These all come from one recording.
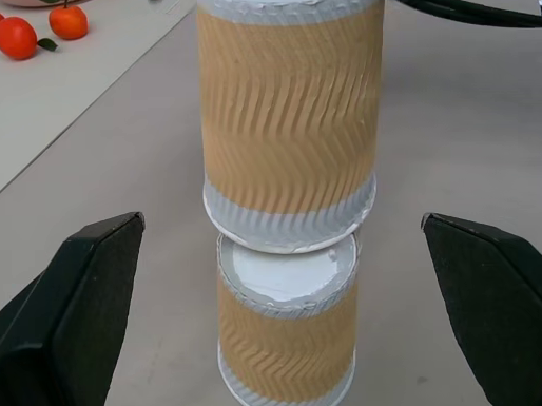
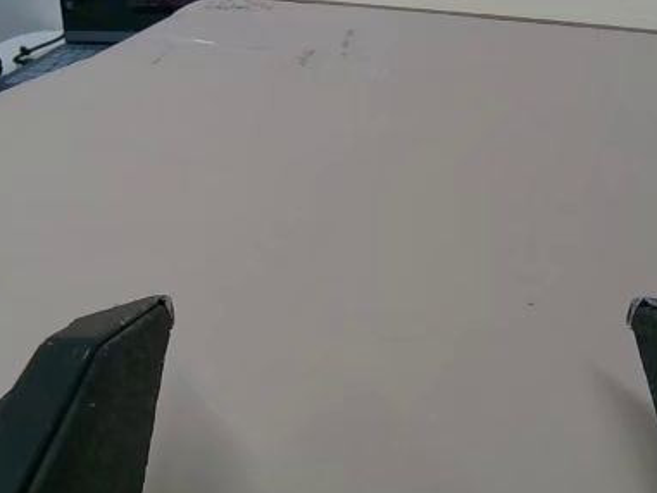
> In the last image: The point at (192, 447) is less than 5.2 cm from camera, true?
nope
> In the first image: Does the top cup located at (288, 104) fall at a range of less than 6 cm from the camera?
nope
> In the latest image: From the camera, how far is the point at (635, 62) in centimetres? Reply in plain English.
It's 24.8 cm away.
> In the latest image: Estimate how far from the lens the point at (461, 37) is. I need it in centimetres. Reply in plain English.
I'd estimate 27.9 cm.
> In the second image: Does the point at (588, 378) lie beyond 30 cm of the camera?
nope
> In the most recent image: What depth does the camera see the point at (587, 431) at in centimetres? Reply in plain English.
Estimated at 10.8 cm.
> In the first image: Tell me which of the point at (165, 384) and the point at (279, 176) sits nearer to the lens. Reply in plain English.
The point at (279, 176) sits closer.
